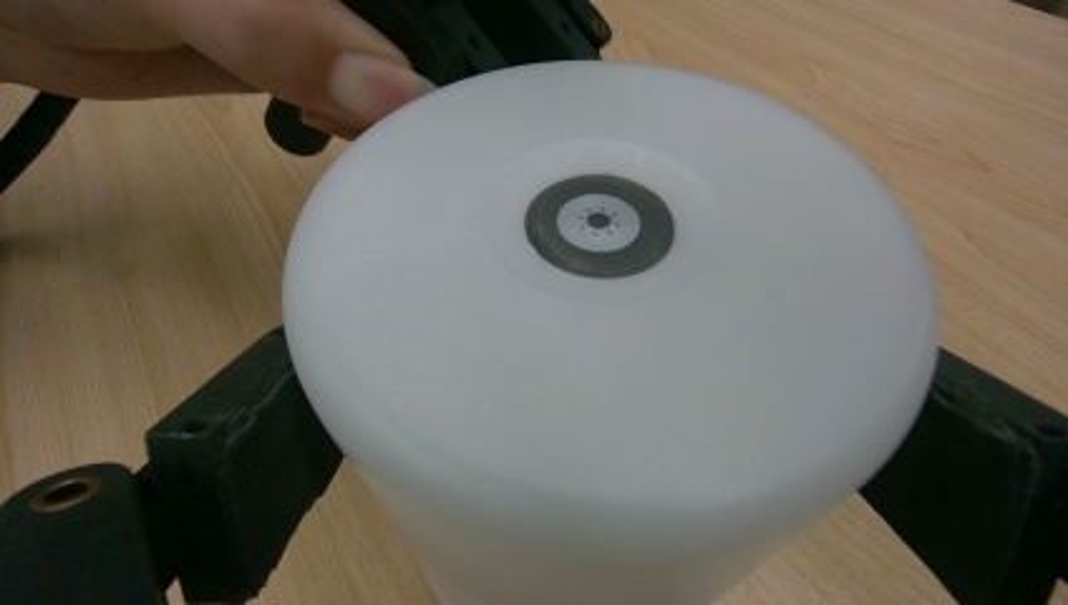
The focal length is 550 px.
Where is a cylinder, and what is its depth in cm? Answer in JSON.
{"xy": [605, 379], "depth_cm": 5.1}
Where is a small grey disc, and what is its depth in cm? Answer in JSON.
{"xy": [598, 225], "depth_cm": 6.4}
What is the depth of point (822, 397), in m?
0.050
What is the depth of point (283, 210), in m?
0.254
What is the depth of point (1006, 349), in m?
0.198
